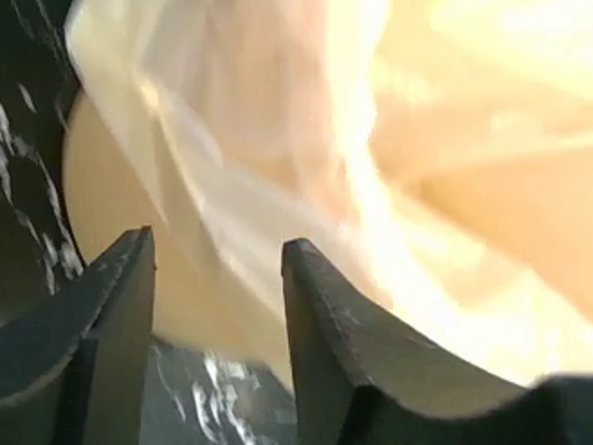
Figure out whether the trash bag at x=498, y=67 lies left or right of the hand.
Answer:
Right.
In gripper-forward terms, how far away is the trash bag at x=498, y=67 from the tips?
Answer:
14.0 centimeters.
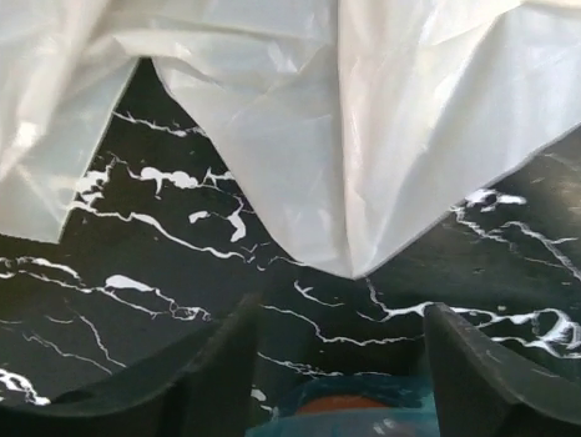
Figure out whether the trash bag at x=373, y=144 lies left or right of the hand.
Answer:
Right.
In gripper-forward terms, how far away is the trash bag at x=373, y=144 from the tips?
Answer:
9.2 centimeters.
